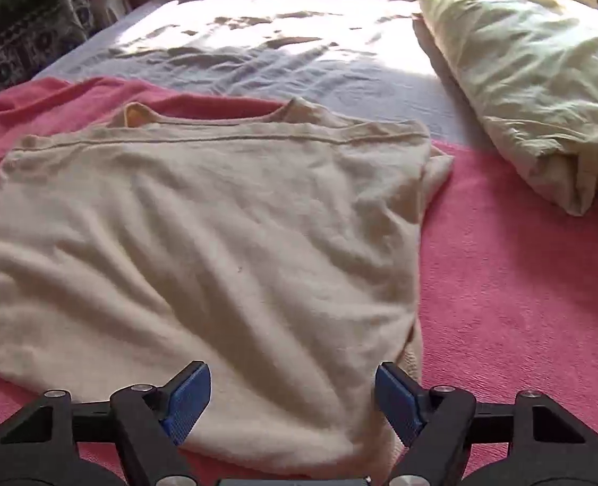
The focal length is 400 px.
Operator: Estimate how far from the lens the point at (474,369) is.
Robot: 18.7cm from the camera.
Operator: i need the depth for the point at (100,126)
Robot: Maybe 35.5cm.
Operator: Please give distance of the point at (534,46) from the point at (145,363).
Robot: The distance is about 39.3cm.
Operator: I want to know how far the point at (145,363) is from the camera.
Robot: The depth is 19.9cm.
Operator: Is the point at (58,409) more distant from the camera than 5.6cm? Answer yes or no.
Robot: Yes.
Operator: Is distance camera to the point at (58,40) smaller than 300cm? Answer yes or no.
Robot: Yes.
